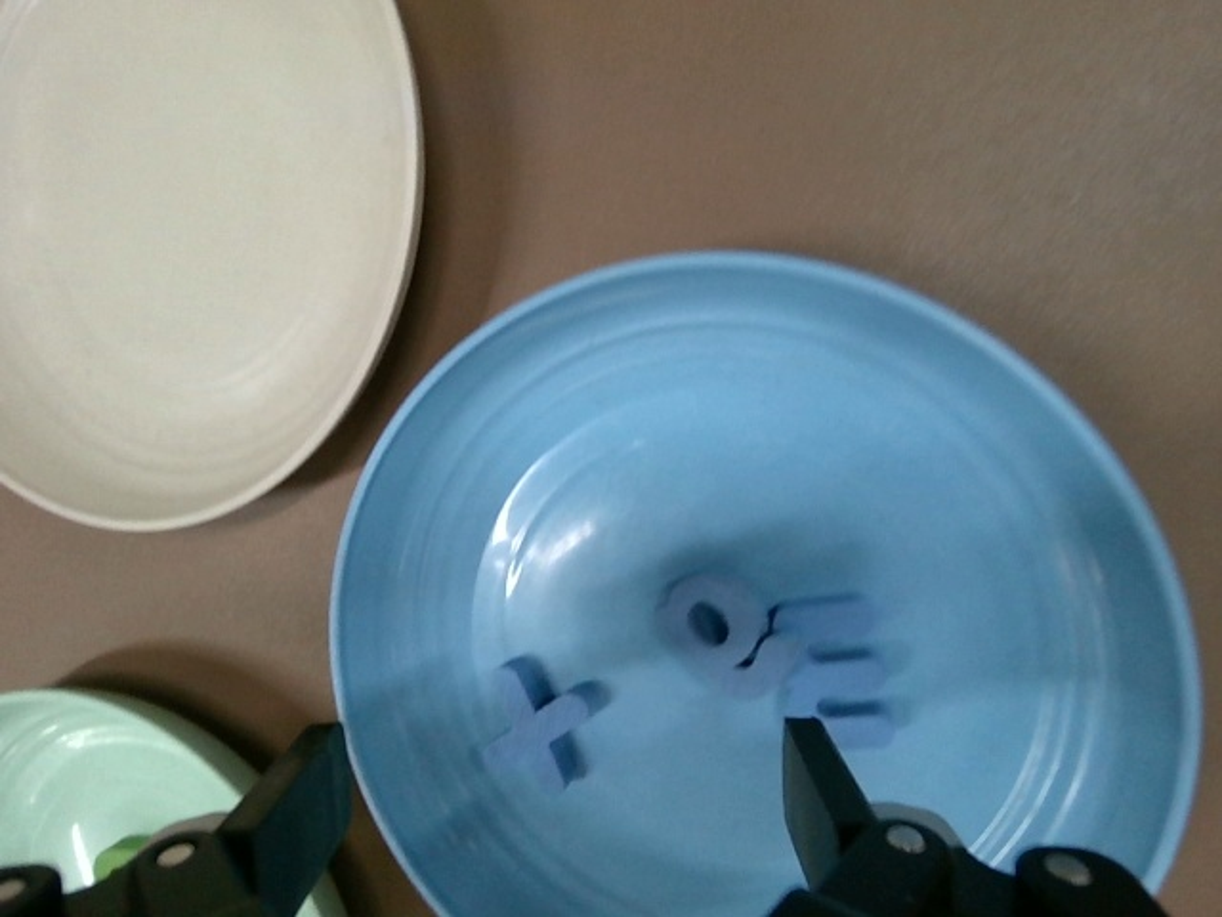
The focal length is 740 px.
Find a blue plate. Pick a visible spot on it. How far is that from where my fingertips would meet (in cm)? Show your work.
Where the fingertips would meet: pixel (566, 730), depth: about 16.4 cm
Blue plate: pixel (787, 425), depth: about 18.6 cm
Forward = object depth - fingertip depth = 18.6 - 16.4 = 2.2 cm
Right of the fingertips: about 5.4 cm
Down from the fingertips: about -6.9 cm
Distance = sqrt(forward^2 + right^2 + down^2) = sqrt(2.2^2 + 5.4^2 + (-6.9)^2) = 9.0 cm
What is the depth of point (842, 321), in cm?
17.1
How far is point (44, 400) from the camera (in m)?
0.253
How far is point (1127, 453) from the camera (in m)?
0.171
